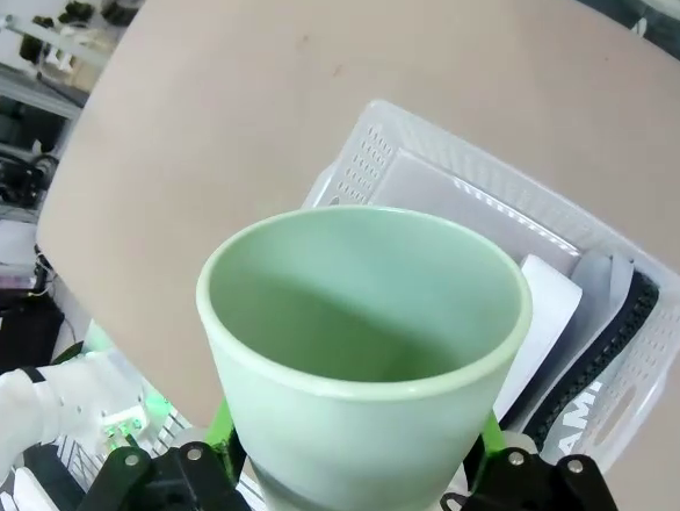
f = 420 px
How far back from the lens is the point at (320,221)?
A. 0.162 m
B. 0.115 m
B.
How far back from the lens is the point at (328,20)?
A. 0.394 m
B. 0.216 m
A.
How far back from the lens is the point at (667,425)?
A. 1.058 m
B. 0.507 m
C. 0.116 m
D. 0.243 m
D.
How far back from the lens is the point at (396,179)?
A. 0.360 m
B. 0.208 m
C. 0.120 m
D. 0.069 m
A.
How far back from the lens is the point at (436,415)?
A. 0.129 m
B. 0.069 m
B.
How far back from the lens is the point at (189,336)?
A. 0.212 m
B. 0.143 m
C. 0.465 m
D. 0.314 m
C.
